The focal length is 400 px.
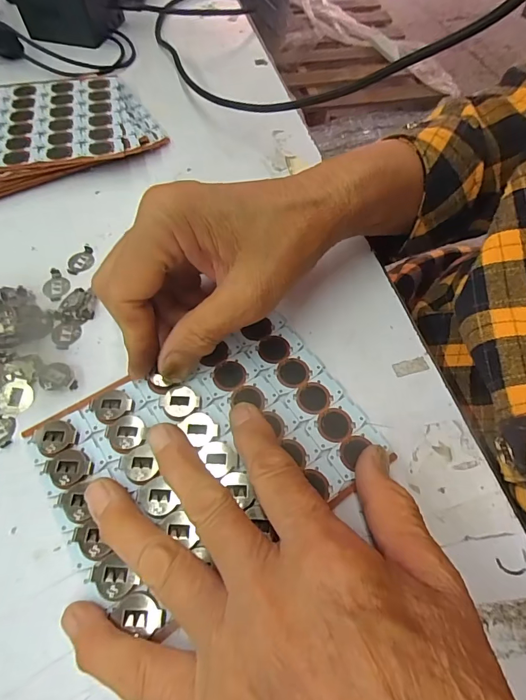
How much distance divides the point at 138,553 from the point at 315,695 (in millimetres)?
79

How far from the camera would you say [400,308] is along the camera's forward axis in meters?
0.25

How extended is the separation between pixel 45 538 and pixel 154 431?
6.6 cm

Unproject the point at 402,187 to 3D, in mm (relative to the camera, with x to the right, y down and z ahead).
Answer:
(76, -89, 220)

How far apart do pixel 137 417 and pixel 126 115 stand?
258 mm

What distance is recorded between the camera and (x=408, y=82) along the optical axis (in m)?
1.61

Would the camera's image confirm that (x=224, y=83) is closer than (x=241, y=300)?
No

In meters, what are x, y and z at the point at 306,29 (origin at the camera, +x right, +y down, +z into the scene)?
(0.198, -1.474, 1.852)

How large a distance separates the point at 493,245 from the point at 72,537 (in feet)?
0.79

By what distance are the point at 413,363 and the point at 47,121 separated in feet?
1.07

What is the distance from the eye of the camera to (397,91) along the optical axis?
1.60 meters

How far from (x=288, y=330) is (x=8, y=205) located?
0.22 meters

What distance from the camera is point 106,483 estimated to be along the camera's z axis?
18.2 cm

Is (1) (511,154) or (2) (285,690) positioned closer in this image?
(2) (285,690)

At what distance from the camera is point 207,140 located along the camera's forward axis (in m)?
0.34

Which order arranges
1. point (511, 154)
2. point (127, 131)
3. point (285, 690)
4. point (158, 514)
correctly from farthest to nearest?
point (127, 131), point (511, 154), point (158, 514), point (285, 690)

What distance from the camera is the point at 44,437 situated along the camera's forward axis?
20.0cm

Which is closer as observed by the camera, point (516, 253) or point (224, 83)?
point (516, 253)

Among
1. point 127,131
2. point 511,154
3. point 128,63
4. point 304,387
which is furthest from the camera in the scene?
point 128,63

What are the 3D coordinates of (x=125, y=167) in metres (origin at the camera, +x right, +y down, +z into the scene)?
(-0.106, -0.141, 0.311)

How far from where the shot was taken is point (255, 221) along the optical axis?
0.592ft

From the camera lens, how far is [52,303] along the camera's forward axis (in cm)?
24.5

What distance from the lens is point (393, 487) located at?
0.567 feet
